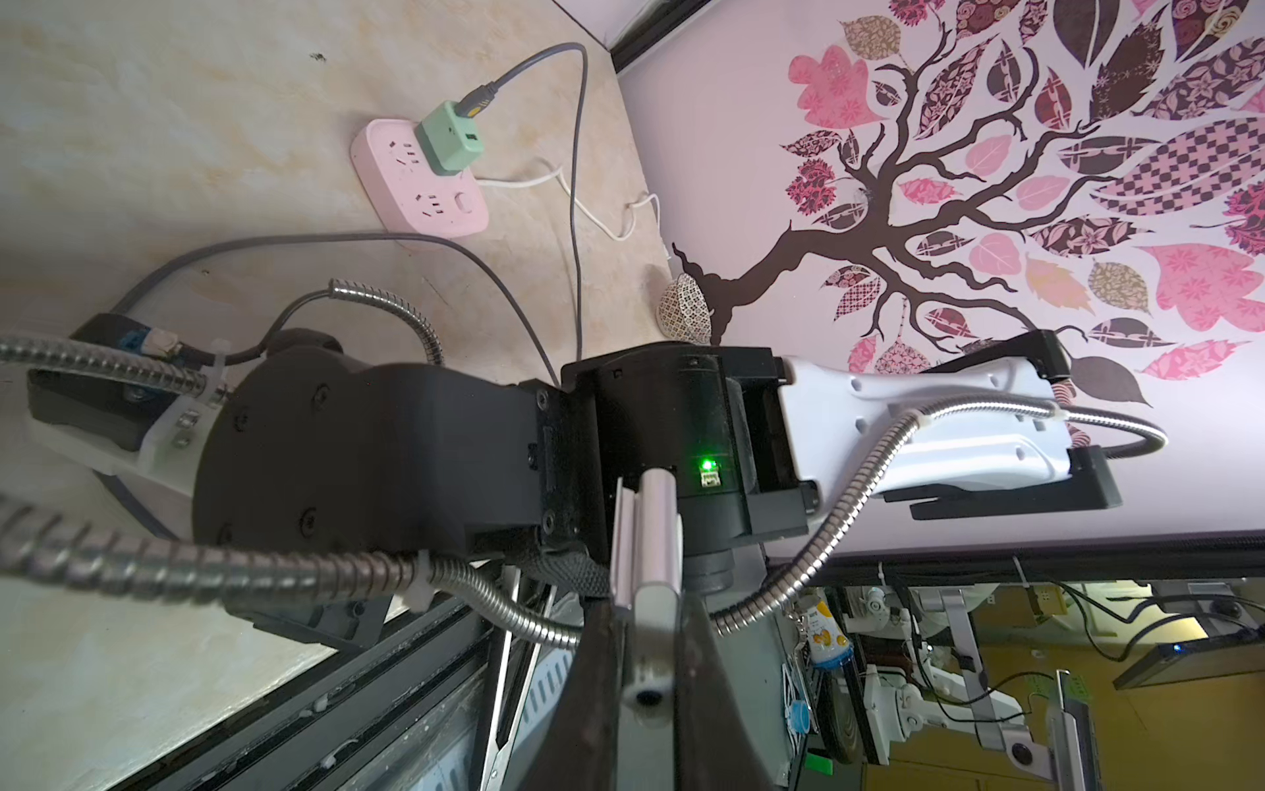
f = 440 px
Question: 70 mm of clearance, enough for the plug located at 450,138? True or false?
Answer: true

